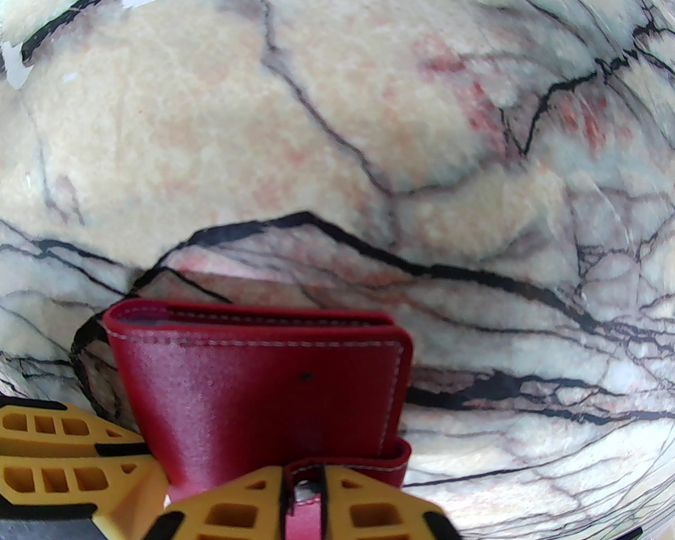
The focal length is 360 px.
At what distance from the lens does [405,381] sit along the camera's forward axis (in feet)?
0.269

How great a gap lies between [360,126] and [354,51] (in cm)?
1.8

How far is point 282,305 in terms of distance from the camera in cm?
8.6

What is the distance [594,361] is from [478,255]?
0.060 metres

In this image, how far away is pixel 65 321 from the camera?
0.093 metres

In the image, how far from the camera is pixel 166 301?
3.34 inches

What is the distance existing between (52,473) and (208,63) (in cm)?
11.7

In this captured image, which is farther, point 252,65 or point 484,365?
point 484,365

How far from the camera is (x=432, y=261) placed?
8.1 cm

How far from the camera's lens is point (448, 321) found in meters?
0.086

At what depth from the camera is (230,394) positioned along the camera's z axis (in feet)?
0.255

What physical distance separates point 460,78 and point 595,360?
0.093 meters

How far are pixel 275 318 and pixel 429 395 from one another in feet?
0.157

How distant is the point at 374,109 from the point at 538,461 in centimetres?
13.0

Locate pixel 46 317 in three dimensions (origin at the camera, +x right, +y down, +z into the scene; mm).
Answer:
(-100, 17, 93)

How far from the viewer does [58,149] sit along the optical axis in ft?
0.245

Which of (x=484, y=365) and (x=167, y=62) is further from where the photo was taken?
(x=484, y=365)

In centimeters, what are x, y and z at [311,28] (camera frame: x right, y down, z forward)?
(-0.5, -5.3, 6.5)

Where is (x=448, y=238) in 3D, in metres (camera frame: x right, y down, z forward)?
(0.025, -0.007, 0.080)

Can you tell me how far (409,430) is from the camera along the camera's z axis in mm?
98
